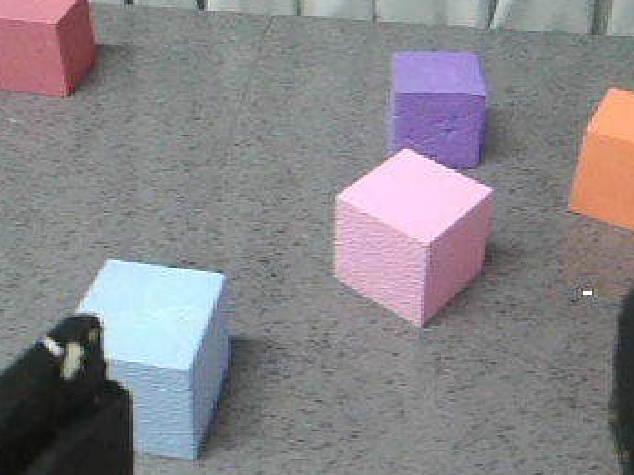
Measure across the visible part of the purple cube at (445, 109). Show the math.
Real size ≈ 6.1 cm
Edges: (390, 107), (485, 111)
Apparent size = sqrt((485 - 390)^2 + (111 - 107)^2) = 95 px
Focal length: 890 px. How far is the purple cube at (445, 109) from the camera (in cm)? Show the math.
Depth = focal length * real size / apparent size = 890 * 6.1 / 95 = 57.1 cm
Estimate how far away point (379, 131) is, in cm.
64.0
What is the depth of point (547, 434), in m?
0.425
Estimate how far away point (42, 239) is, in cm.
52.9
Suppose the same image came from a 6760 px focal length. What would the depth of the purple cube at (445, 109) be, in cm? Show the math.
Depth = focal length * real size / apparent size = 6760 * 6.1 / 95 = 434.1 cm
